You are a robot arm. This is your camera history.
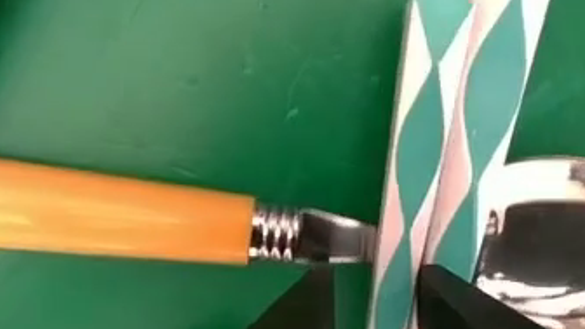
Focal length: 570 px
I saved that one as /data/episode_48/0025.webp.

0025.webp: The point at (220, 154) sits 4.3 inches from the camera.
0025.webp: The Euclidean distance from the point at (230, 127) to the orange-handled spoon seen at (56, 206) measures 1.3 inches.
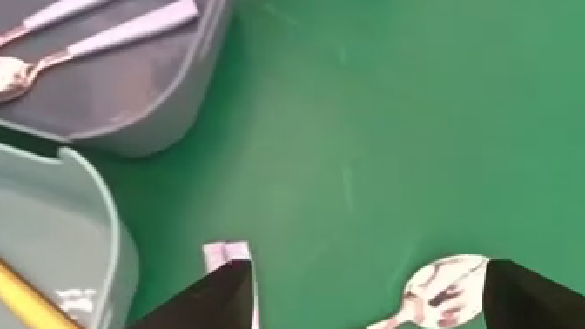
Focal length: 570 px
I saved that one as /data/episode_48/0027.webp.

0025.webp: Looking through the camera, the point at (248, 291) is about 4.5 inches away.
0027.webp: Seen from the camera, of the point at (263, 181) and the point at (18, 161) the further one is the point at (263, 181).
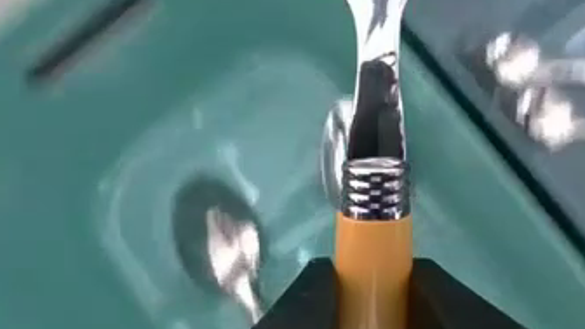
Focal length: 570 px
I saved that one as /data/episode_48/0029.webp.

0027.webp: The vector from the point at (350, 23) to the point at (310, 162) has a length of 4.1 inches.
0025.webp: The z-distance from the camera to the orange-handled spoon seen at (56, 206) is 4.0 inches.
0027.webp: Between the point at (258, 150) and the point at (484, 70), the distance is 6.6 inches.
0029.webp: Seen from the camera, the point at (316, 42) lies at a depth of 10.9 inches.
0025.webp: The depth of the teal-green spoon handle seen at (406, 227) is 3.8 inches.
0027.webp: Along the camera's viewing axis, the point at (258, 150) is 14.6 inches out.
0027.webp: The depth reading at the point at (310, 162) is 14.6 inches.
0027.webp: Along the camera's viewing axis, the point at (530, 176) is 14.7 inches out.
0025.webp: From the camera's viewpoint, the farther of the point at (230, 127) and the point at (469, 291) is the point at (230, 127).
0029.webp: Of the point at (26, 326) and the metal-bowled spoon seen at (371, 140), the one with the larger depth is the point at (26, 326).
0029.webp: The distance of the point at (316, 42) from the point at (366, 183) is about 7.6 inches.
